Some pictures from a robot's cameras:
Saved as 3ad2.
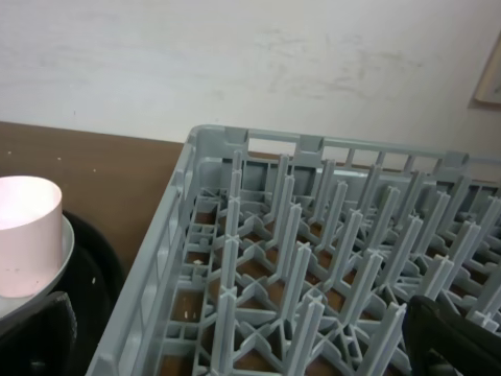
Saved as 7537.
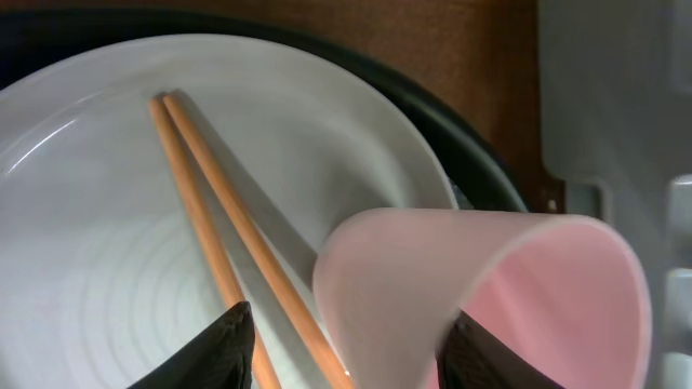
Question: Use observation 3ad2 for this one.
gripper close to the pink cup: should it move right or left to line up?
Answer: left

